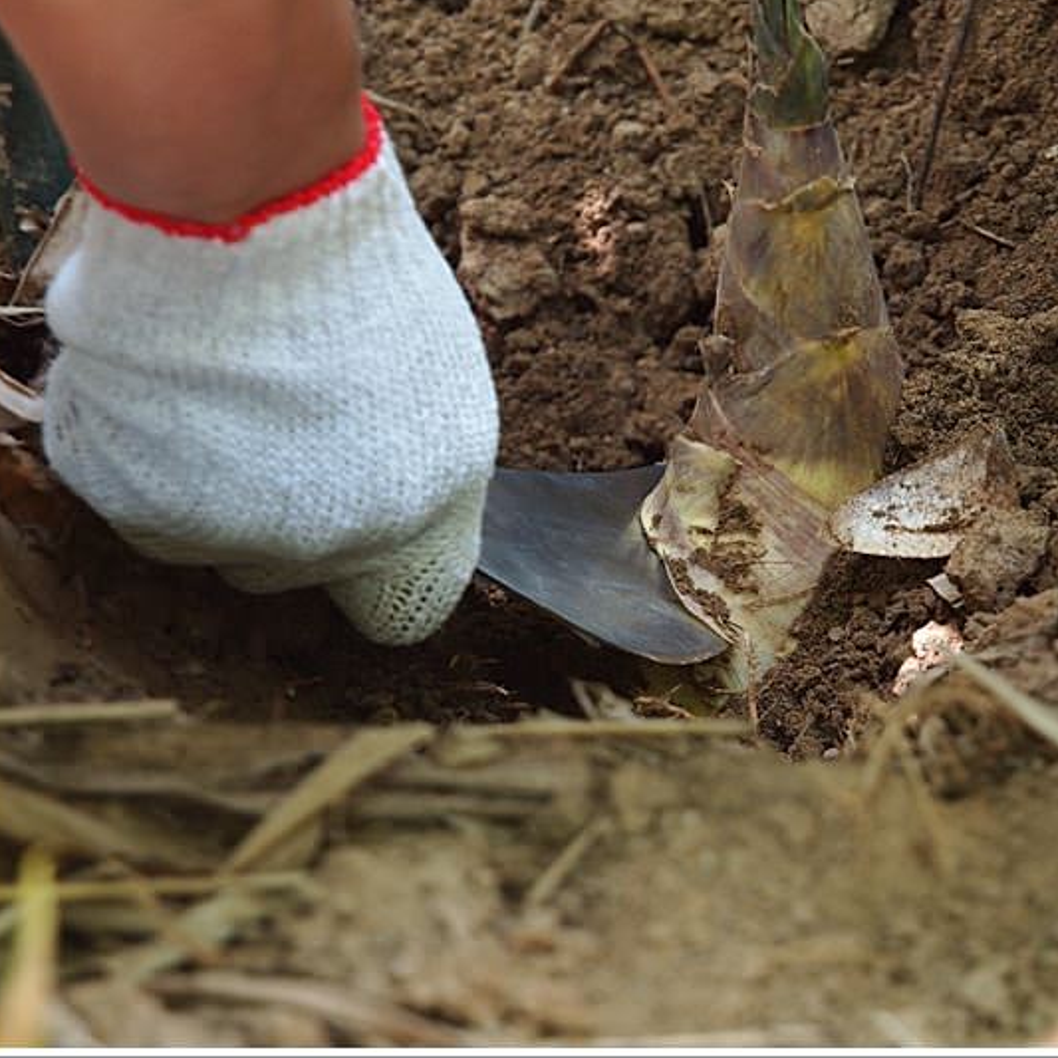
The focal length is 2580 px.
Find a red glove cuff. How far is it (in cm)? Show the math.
Position in the image: (264, 209)
Endpoints: (114, 213), (376, 161)
Size in the image = √((376 − 114)² + (213 − 161)²) = 267 px
Real size ≈ 6.2 cm
Distance from the camera = focal length × real size ÷ size in the image = 2580 × 6.2 ÷ 267 = 59.9 cm
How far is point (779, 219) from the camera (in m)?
0.756
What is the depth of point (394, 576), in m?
0.657
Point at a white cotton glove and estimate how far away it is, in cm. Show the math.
Position in the image: (282, 396)
Endpoints: (76, 241), (477, 542)
Size in the image = √((477 − 76)² + (542 − 241)²) = 501 px
Real size ≈ 12.0 cm
Distance from the camera = focal length × real size ÷ size in the image = 2580 × 12.0 ÷ 501 = 61.8 cm
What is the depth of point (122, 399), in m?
0.608
